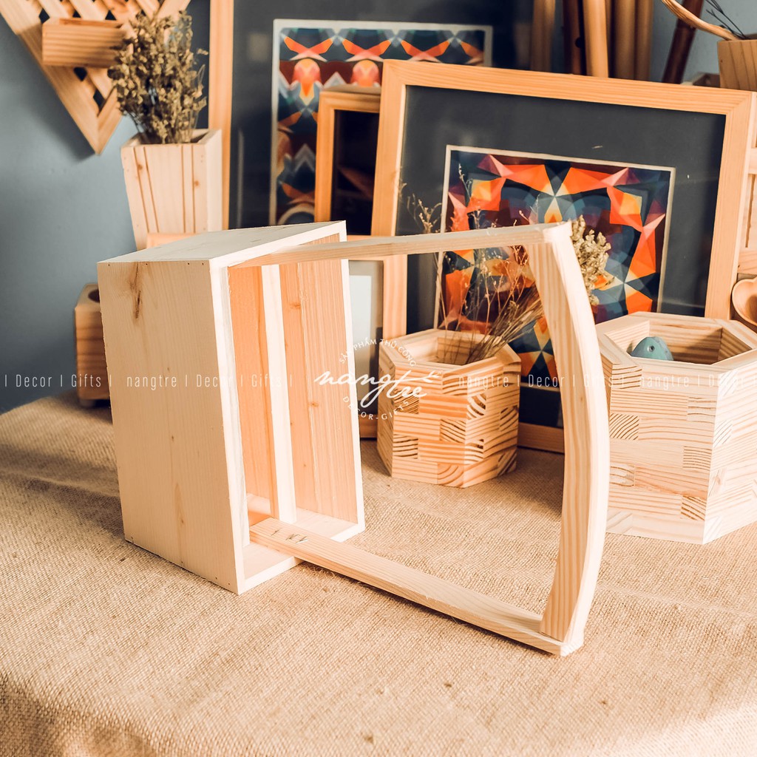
Which would the camera see as farther away: the tall wooden slatted vase at column 174, row 186 or the spot at pixel column 58, row 270?
The spot at pixel column 58, row 270 is the more distant one.

How far is it from the tall wooden slatted vase at column 174, row 186 over to the curved wooden handle at column 576, row 438? Roughly is fine.
Looks like 42 cm.

Report the depth value at the curved wooden handle at column 576, row 438. Roughly is fine.
Around 62 cm.

The hexagonal wooden planter at column 446, row 410 — depth? Roughly is fine.
It's roughly 81 cm from the lens.

Give me the range from the camera to the spot at pixel column 260, row 303. Roughly is fine.
Somewhere near 74 cm.

depth from camera for the pine wood plank at column 406, row 585
Roughly is fine.
Around 69 cm.

